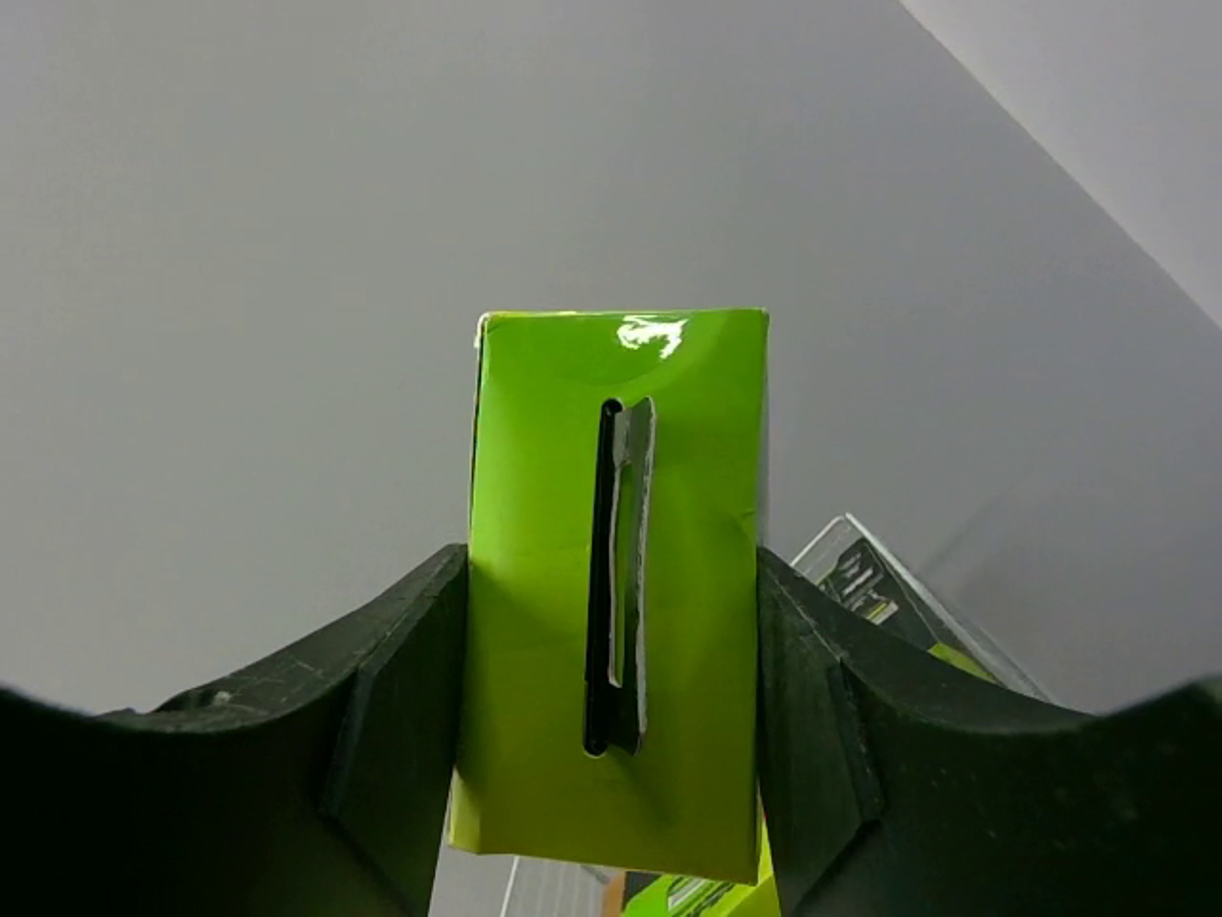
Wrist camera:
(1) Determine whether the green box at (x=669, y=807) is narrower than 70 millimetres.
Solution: yes
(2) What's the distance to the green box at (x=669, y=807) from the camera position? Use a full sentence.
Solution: The green box at (x=669, y=807) sits 118 millimetres from the camera.
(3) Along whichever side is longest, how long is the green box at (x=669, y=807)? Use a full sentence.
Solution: Measured along its longest side, the green box at (x=669, y=807) is about 90 millimetres.
